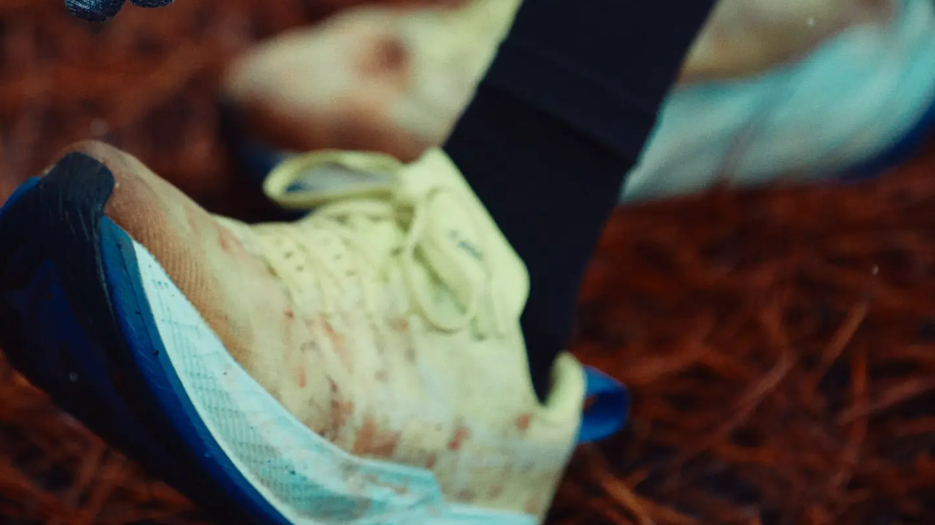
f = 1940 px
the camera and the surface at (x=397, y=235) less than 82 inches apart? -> Yes.
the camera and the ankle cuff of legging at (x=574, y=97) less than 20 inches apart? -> No.
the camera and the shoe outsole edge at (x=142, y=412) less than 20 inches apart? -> No.
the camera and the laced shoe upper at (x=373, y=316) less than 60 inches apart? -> Yes.
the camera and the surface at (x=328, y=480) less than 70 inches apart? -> Yes.
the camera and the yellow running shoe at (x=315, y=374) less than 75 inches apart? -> Yes.
